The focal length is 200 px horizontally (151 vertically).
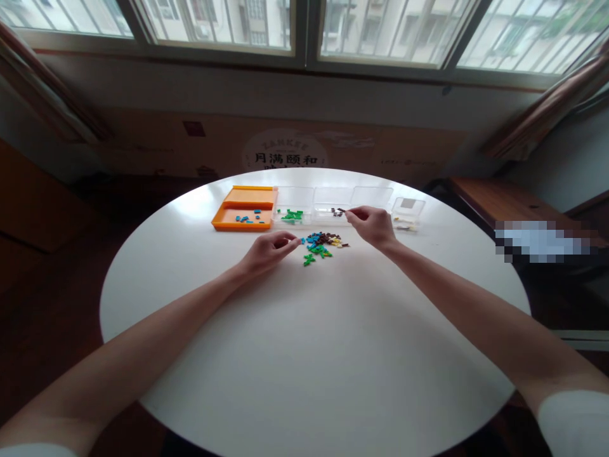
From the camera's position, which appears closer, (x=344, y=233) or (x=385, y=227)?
(x=385, y=227)

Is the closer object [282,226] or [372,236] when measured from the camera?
[372,236]

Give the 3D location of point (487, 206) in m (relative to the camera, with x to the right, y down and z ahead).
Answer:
(0.946, -0.154, 1.008)

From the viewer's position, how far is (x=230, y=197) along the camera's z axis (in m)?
0.52

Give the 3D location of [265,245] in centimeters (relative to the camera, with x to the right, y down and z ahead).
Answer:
(-6.5, 3.8, 33.8)

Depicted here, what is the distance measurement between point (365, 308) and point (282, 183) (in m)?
0.49

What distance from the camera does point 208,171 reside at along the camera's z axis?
54.45 inches

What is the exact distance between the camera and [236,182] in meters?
0.61

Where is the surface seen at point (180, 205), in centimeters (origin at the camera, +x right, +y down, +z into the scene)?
(-30.2, -7.5, 50.3)

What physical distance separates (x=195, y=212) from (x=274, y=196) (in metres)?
0.20

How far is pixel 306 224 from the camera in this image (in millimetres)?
468

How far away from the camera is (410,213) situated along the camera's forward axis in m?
0.49

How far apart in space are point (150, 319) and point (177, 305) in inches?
1.26

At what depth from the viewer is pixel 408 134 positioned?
44.15 inches

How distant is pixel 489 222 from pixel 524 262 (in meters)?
0.26

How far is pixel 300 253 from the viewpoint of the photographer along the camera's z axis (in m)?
0.40

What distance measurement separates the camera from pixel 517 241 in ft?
2.74

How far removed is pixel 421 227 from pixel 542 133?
1259 millimetres

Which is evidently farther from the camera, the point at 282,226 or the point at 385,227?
the point at 282,226

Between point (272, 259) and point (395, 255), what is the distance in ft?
0.64

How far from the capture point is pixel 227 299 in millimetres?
307
